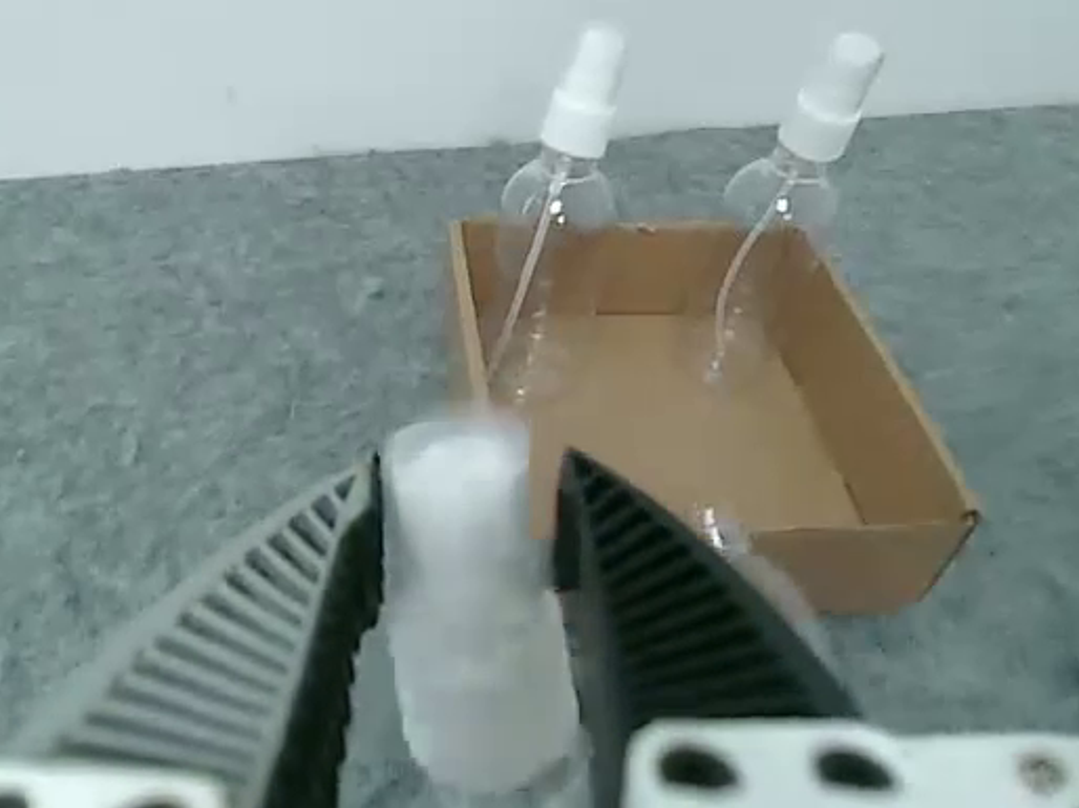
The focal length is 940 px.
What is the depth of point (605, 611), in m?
0.098
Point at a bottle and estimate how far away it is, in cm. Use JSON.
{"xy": [559, 204], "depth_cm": 37.5}
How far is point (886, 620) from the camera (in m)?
0.349
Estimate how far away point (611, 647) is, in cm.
9.3
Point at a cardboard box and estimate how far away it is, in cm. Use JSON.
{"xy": [828, 458], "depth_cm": 41.2}
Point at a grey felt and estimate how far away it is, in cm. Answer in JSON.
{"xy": [87, 372], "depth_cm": 41.5}
